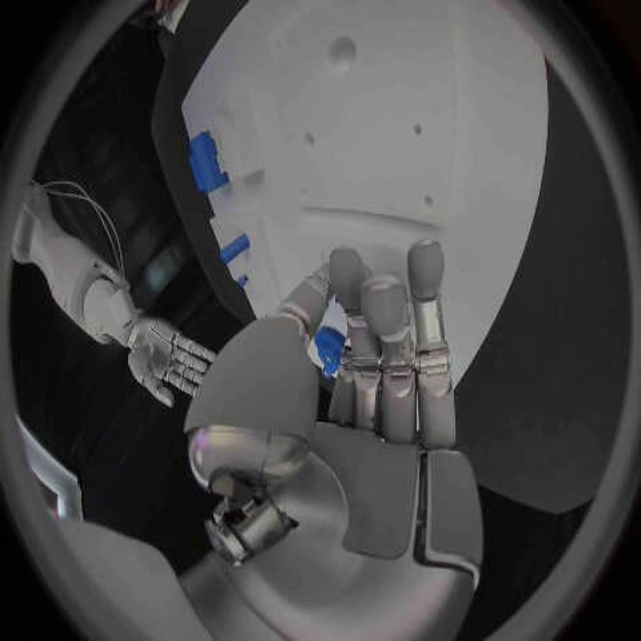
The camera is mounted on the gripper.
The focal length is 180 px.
Camera distance of the surface at x=291, y=273 (m)? A rough figure will do.
Close to 0.21 metres.

Where along the depth axis is the surface at x=263, y=176, counting from the camera (m)? A rough figure will do.
Around 0.15 metres.

Let me know whether the surface at x=382, y=253 is farther from the camera than 0.17 metres.
no

Would you say the surface at x=432, y=144 lies more than 0.04 metres from where the camera is?
yes

Relative to the camera, is the surface at x=382, y=219 nearer than the surface at x=351, y=127?
no

how far away is the surface at x=274, y=198 from the camera in this shot
Use m. A rough figure will do.
Maybe 0.15 metres.

What's the straight distance from the surface at x=382, y=219 over to the surface at x=382, y=253 (m)? A rough figure will do.
The distance is about 0.02 metres.

